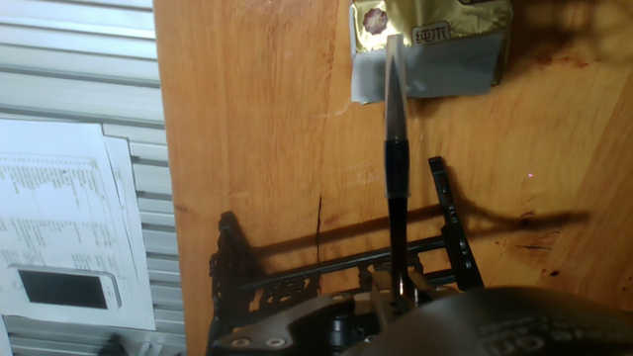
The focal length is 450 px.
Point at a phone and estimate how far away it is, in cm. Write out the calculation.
Pixel: (66, 287)
Endpoints: (14, 282), (118, 292)
Span in pixels = √((118 − 14)² + (292 − 282)²) = 104 px
True span ≈ 13.8 cm
Depth = focal length × true span ÷ span in pixels = 450 × 13.8 ÷ 104 = 59.7 cm
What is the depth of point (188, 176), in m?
0.497
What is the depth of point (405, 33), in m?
0.352
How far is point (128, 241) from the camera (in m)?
0.550
